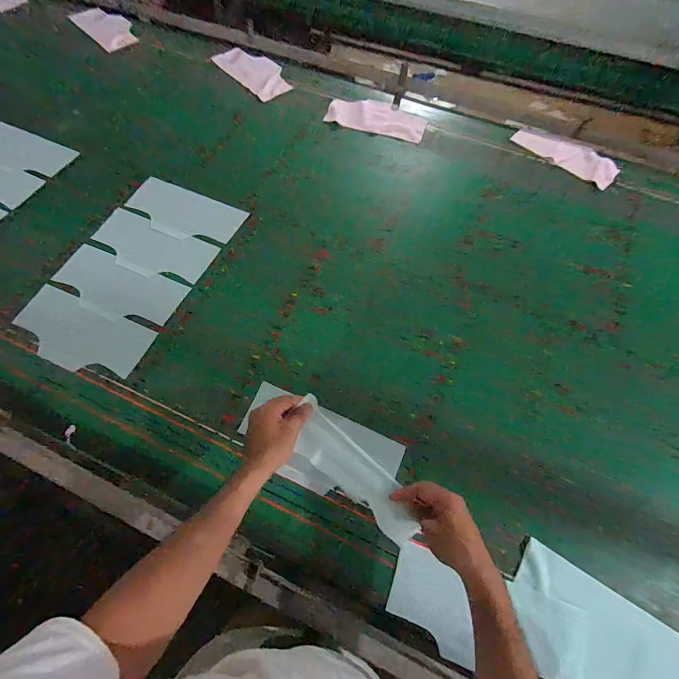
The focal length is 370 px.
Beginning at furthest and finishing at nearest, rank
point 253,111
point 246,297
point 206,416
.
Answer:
1. point 253,111
2. point 246,297
3. point 206,416

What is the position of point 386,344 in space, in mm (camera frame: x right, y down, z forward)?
(99, 10, 783)

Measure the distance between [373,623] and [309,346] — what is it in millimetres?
474

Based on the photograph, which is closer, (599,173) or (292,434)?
(292,434)

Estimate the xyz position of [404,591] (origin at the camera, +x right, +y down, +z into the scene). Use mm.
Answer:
(101, 390, 576)

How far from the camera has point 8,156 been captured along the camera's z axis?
1.062 meters

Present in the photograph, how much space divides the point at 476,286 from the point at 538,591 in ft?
1.802

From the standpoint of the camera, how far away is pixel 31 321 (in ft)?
2.536

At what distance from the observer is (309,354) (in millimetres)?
754

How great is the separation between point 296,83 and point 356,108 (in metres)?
0.203

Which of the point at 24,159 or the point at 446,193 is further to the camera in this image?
the point at 24,159

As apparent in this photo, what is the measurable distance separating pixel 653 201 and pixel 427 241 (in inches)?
20.89

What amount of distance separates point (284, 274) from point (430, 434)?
1.482 feet

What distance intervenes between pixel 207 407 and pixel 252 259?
1.106ft

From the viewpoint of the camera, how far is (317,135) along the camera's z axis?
3.343 ft

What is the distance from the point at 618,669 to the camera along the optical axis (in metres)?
0.531

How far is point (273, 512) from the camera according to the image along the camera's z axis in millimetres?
614

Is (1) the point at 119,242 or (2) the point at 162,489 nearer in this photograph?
(2) the point at 162,489

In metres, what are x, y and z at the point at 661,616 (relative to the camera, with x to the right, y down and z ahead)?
(0.497, 0.427, 0.573)

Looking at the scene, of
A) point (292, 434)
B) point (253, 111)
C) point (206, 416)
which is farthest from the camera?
point (253, 111)

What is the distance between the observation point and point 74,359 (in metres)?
0.800

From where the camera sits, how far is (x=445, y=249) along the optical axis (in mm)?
836

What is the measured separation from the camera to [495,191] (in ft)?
2.970
